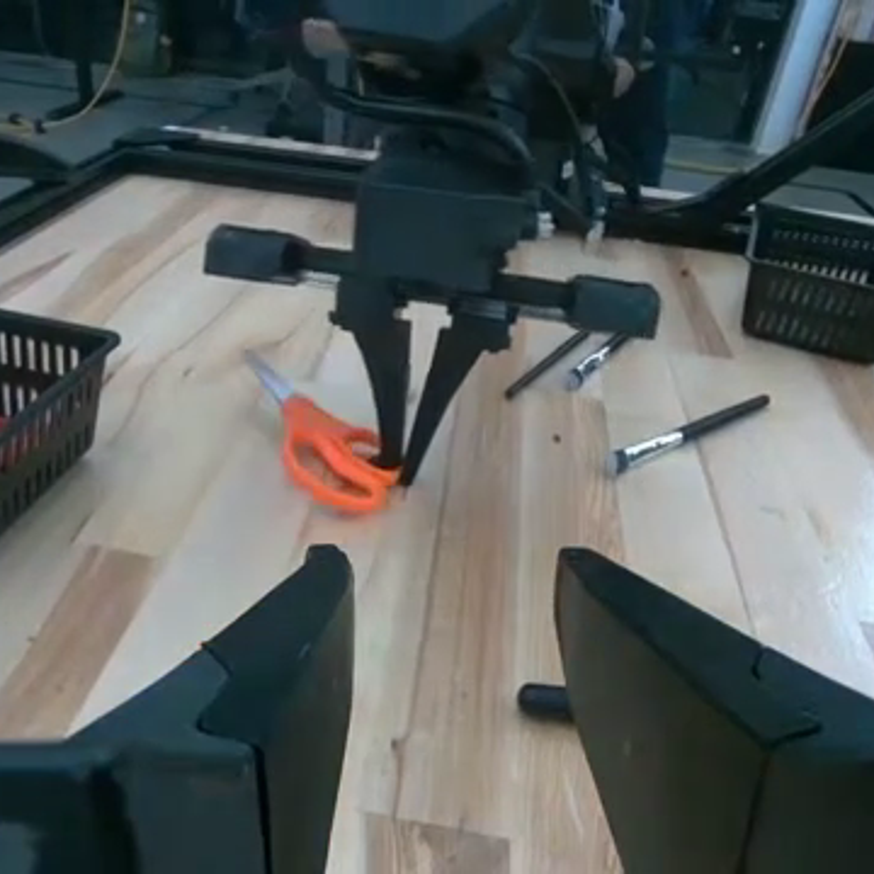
axial distance tip to the orange scissors at (324,438) = 24 centimeters
the orange scissors at (324,438) horizontal side vs hand = left
